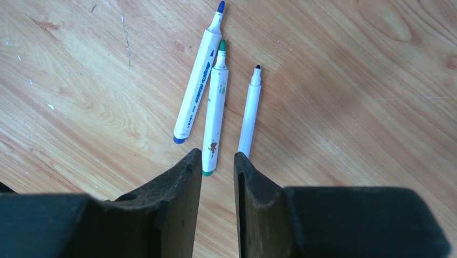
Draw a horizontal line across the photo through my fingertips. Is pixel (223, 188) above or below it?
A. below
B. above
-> A
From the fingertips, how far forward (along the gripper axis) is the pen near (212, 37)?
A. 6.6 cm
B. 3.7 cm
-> A
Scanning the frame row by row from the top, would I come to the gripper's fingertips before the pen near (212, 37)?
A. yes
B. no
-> B
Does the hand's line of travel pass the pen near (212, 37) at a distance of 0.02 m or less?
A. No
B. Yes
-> A
